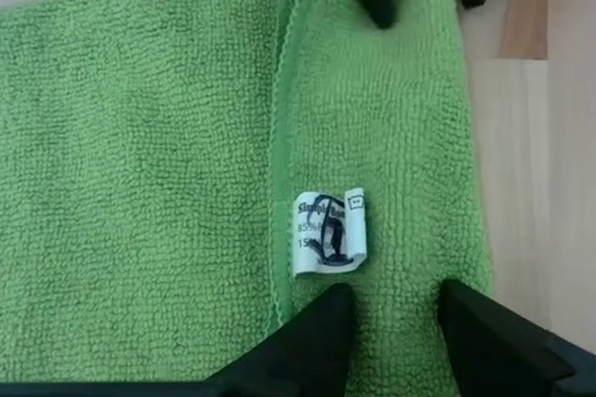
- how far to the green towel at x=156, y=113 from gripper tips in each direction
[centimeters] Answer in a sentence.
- Move 6.9 cm left, 4.7 cm up and 2.6 cm forward.
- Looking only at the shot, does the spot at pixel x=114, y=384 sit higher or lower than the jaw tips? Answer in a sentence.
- In the shot, the spot at pixel x=114, y=384 appears lower than the jaw tips.
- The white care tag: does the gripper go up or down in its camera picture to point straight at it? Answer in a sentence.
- Shift up.
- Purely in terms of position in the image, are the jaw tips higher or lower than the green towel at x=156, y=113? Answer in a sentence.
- The jaw tips are lower in the image.
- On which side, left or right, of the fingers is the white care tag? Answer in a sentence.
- Pretty sure it's left.
